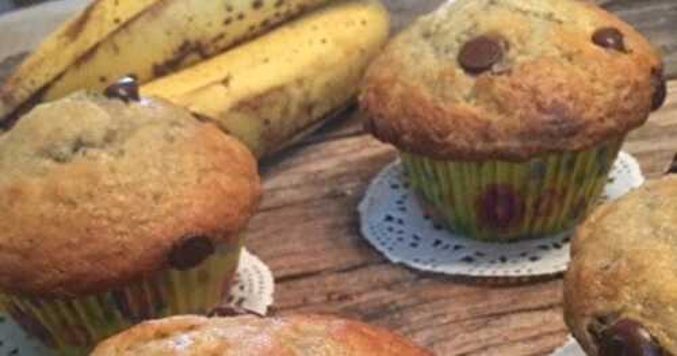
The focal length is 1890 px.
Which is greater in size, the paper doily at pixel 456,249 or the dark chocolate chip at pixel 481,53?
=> The paper doily
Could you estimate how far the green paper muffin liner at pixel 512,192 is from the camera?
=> ~61.1 cm
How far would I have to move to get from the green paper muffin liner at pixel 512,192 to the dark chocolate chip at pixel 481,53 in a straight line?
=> ~4.8 cm
